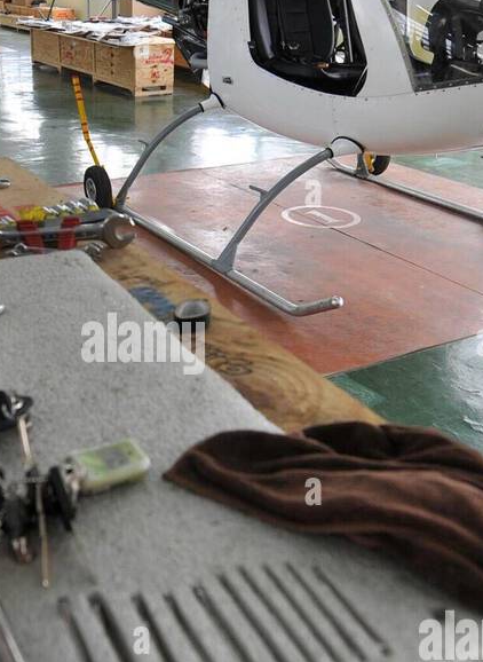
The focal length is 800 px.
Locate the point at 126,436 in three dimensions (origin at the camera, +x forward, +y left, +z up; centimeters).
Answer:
(119, 18, -16)

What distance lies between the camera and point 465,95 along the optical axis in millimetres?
3433

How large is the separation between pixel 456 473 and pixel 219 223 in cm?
407

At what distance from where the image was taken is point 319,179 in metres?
6.20

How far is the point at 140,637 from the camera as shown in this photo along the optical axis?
83cm

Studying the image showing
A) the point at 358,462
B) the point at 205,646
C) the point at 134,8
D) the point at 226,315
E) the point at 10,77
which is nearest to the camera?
the point at 205,646

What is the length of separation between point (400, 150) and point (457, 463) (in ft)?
8.98

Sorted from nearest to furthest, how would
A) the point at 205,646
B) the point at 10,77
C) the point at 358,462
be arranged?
1. the point at 205,646
2. the point at 358,462
3. the point at 10,77

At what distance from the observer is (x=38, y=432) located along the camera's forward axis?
3.86ft

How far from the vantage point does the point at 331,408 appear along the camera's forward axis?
146cm

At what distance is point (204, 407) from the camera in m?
1.28

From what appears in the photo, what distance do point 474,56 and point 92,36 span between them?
23.3 ft

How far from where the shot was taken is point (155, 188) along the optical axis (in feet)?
18.9

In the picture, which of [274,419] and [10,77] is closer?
[274,419]

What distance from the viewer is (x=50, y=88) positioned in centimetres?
988

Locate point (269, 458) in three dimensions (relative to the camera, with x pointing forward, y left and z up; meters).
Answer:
(1.12, -0.04, -0.18)

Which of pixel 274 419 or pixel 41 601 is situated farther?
pixel 274 419

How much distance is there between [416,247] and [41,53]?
824 cm

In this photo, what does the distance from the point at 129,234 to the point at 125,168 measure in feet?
14.6

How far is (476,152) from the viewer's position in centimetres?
743

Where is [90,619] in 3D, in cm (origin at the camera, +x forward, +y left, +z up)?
(85, 17, -32)

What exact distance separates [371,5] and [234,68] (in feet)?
2.60

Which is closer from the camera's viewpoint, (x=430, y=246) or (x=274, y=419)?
(x=274, y=419)
